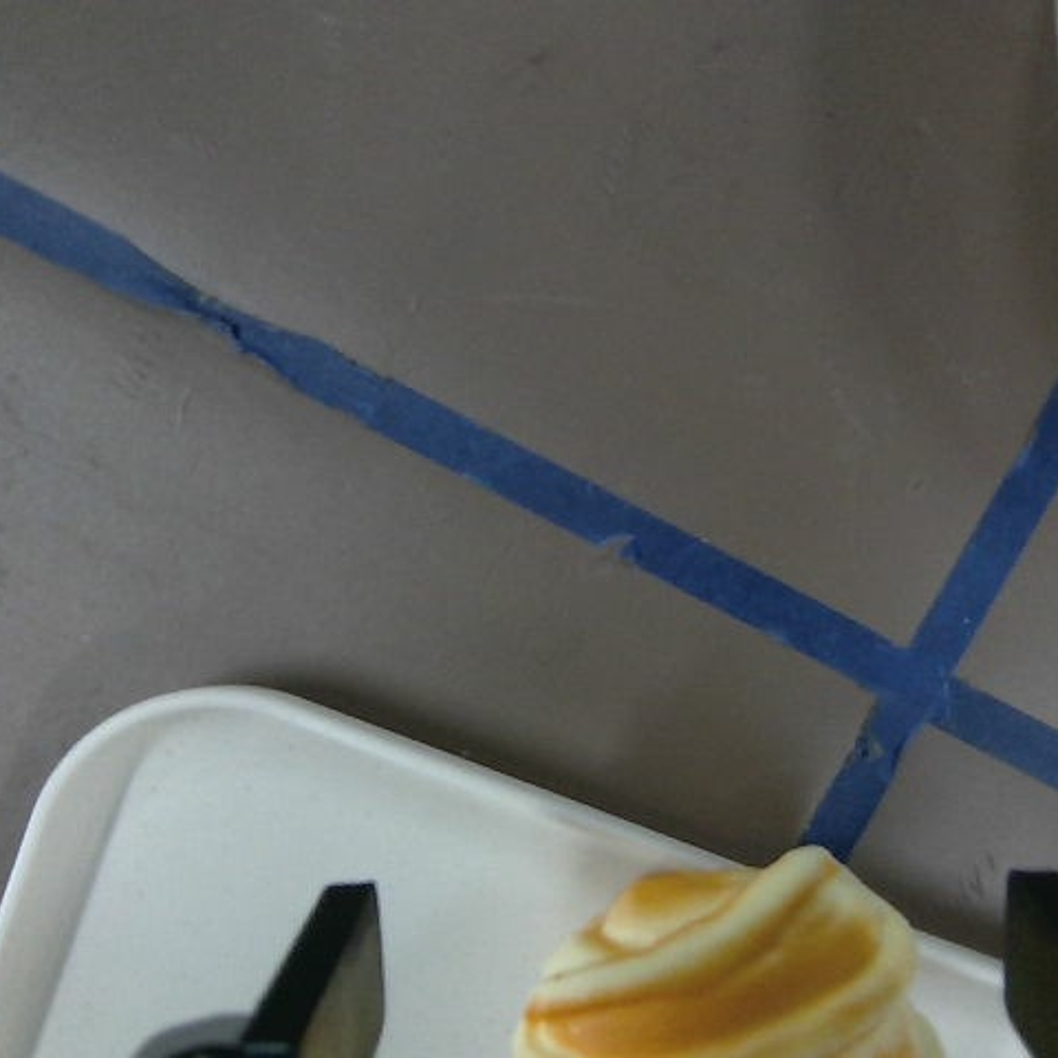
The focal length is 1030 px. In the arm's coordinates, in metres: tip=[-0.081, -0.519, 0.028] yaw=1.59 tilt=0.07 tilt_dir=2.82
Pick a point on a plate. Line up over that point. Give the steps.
Plate: pixel (192, 827)
Where the gripper would land: (686, 898)
Error right in the picture ≈ -0.088 m
Error up in the picture ≈ 0.004 m
Picture right, in the arm's axes = (cos(yaw), sin(yaw)) = (cos(1.59), sin(1.59)) = (-0.019, 1.000)
Picture up, in the arm's axes = (-sin(yaw), cos(yaw)) = (-1.000, -0.019)
Move = error right × picture right + error up × picture up = -0.088 × (-0.019, 1.000) + 0.004 × (-1.000, -0.019) = (-0.002, -0.088) m
Goal = tip + move = (-0.081, -0.519) + (-0.002, -0.088) = (-0.083, -0.607) m
Distance to move = √((-0.002)² + (-0.088)²) = 0.088 m
Lined up to begin with (within 0.02 m)? 0.088 ≥ 0.02, so no
